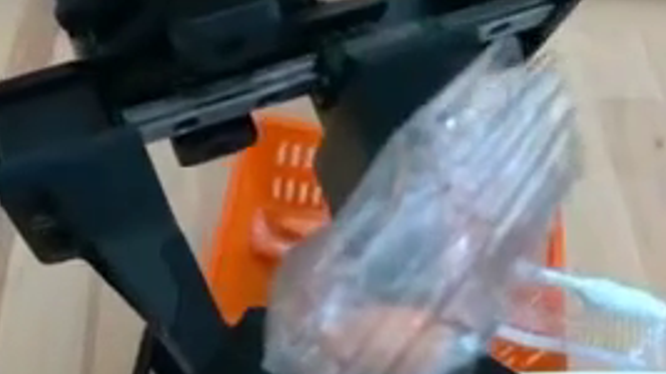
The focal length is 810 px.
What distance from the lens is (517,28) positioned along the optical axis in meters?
0.197

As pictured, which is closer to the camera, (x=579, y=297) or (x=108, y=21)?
(x=108, y=21)

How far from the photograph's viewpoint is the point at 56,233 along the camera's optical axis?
0.161m

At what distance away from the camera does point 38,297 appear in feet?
1.235

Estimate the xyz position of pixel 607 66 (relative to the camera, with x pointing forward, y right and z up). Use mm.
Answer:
(525, 170, 76)

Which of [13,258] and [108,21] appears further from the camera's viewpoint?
[13,258]

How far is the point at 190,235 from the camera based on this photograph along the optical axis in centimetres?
41.0

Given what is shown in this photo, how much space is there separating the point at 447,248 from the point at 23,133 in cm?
9.9

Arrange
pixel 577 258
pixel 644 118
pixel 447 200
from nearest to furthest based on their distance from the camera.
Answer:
pixel 447 200
pixel 577 258
pixel 644 118

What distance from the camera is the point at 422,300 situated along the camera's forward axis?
3.29 inches

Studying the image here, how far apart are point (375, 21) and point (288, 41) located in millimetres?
22

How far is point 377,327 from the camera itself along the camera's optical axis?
82 millimetres

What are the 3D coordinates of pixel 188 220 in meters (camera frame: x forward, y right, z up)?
(0.415, -0.076, -0.018)

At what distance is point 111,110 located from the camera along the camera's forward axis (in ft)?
0.549

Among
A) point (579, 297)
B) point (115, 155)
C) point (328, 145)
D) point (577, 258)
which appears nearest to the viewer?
point (115, 155)

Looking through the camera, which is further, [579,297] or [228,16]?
[579,297]

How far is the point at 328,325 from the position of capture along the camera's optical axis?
8.2 centimetres

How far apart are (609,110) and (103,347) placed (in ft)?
1.075

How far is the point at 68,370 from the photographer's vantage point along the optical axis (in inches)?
14.11

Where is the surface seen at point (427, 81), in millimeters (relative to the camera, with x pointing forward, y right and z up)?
(173, 19, 22)

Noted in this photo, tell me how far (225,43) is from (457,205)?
92 mm

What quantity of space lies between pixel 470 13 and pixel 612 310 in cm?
17.1

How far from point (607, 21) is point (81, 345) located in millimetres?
394
